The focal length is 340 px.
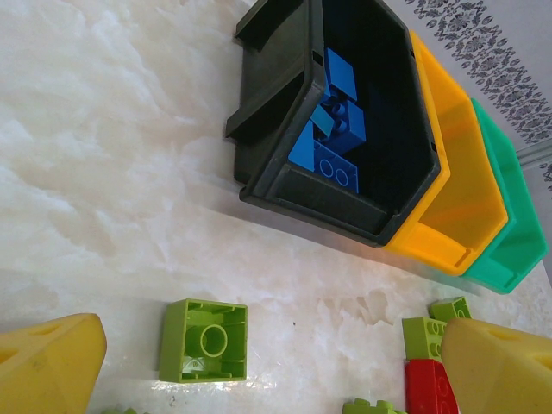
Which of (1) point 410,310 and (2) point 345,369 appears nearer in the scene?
(2) point 345,369

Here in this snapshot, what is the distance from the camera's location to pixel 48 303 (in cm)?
12.8

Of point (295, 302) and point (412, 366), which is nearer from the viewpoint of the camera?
point (295, 302)

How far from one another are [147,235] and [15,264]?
0.052 metres

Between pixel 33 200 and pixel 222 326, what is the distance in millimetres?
97

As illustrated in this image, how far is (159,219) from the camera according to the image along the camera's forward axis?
0.553ft

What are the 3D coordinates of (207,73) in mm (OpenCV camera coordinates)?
(-41, -90, 223)

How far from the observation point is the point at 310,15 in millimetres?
173

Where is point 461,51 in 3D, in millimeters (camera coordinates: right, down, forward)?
(315, -261, 552)

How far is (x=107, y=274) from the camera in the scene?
0.475 ft

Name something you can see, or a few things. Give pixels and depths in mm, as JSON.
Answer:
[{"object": "upturned green lego", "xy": [203, 340], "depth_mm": 151}]

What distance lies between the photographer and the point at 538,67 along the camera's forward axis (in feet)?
1.907

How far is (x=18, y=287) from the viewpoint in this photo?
0.407 feet

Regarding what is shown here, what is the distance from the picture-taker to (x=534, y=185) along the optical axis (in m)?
0.779

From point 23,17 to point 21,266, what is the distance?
11.7 centimetres

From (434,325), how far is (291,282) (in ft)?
0.458

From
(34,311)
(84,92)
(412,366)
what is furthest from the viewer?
(412,366)

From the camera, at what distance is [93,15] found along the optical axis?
182 millimetres
